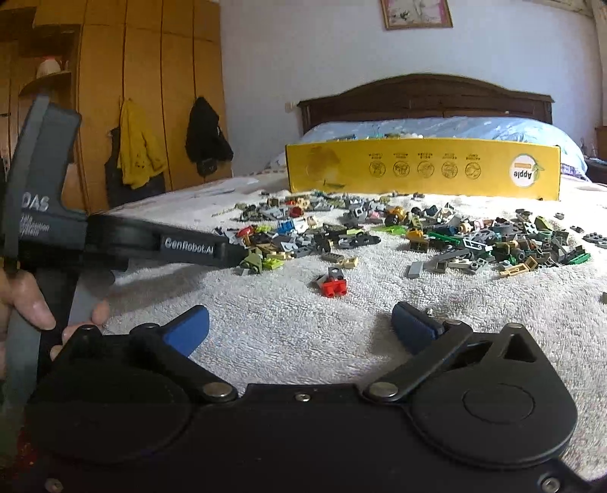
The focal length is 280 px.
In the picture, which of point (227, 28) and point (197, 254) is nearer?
point (197, 254)

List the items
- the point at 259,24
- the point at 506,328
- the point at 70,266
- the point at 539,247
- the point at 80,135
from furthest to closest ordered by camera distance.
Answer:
the point at 259,24, the point at 80,135, the point at 539,247, the point at 70,266, the point at 506,328

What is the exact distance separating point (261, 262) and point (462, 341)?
0.155m

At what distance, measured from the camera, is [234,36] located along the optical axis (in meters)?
2.435

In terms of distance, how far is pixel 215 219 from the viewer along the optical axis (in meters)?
0.350

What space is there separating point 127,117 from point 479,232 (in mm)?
2310

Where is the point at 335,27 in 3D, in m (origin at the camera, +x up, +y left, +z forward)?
(1.860, -0.299, 1.967)

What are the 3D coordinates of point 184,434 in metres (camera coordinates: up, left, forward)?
(-0.037, 0.022, 0.040)

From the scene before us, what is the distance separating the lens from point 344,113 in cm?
217.1

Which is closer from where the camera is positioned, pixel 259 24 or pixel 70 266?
pixel 70 266

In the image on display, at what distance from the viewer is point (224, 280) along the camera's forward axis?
0.635 ft

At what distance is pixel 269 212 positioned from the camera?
337 millimetres

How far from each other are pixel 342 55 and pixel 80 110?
7.076 feet

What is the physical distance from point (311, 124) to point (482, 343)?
2498 millimetres

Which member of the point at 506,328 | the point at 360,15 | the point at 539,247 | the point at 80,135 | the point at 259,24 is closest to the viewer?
the point at 506,328

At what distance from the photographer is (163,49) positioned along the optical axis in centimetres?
193.6

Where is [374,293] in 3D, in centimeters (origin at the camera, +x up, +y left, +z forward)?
(-3.1, -4.2, 15.7)

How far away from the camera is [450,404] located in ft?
0.151

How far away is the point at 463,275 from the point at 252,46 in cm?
305.3

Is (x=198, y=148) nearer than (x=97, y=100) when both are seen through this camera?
No

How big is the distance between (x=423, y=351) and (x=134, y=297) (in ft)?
0.637

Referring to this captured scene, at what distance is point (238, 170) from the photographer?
2.921m

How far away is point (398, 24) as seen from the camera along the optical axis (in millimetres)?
1721
